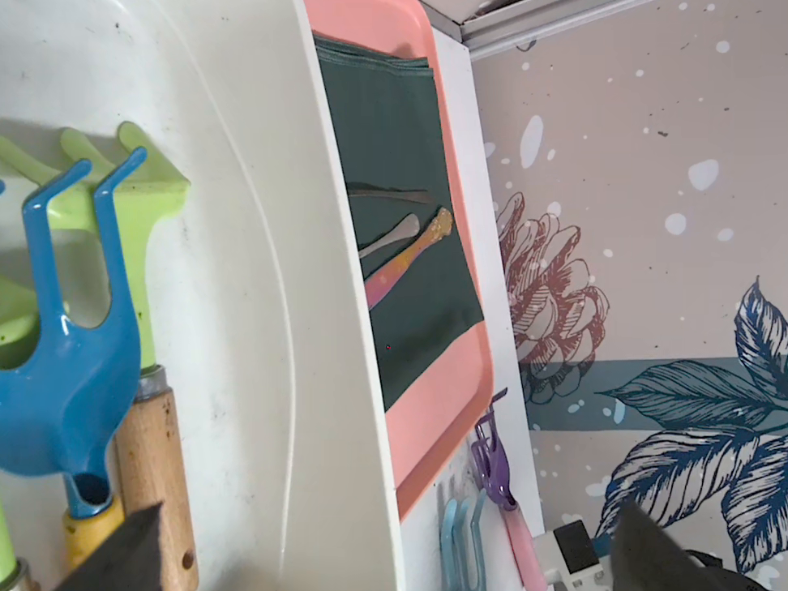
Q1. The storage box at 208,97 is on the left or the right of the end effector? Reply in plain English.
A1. To bring the tool in line with the storage box at 208,97, nudge it left.

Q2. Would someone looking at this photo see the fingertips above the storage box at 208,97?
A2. No.

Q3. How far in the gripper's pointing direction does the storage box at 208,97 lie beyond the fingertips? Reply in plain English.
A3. The forward distance from the fingertips along the approach axis to the storage box at 208,97 is 8.0 in.

